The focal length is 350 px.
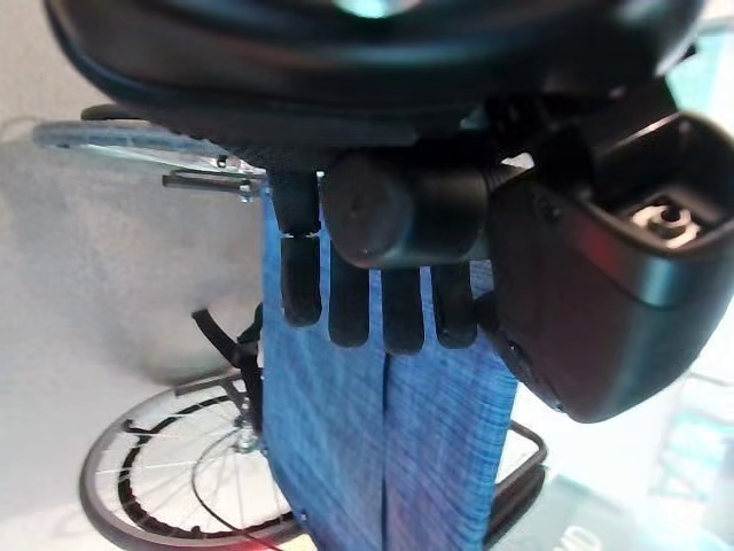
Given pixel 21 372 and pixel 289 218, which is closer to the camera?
pixel 289 218

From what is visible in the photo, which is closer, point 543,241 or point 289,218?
point 543,241

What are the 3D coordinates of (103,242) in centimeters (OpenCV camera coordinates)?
(-49.6, -7.0, 61.8)

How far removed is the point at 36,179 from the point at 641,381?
2.554 ft

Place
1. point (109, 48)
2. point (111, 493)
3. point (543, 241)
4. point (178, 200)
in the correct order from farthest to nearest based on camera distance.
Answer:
1. point (178, 200)
2. point (111, 493)
3. point (543, 241)
4. point (109, 48)

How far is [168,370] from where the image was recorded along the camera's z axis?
73.8 centimetres

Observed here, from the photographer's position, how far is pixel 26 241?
54.5 centimetres

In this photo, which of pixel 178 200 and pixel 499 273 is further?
pixel 178 200

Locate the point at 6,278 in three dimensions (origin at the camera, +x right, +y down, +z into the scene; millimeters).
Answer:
(-589, -4, 535)

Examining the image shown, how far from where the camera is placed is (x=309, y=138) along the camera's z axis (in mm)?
64

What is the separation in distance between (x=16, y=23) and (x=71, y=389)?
58.4 cm

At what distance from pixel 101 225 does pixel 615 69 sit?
772mm

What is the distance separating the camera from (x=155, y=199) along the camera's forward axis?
0.66m

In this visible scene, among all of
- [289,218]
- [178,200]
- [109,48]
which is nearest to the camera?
[109,48]

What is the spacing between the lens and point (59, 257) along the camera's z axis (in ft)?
1.90

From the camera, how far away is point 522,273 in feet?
0.26

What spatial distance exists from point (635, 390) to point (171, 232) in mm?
794

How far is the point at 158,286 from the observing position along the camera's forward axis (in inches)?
27.35

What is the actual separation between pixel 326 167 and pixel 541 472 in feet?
1.78

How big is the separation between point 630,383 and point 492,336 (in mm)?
39

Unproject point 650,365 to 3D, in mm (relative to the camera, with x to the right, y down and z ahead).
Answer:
(48, 15, 62)

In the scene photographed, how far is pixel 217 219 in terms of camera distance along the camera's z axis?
756 mm

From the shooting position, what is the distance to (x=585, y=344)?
0.07 m
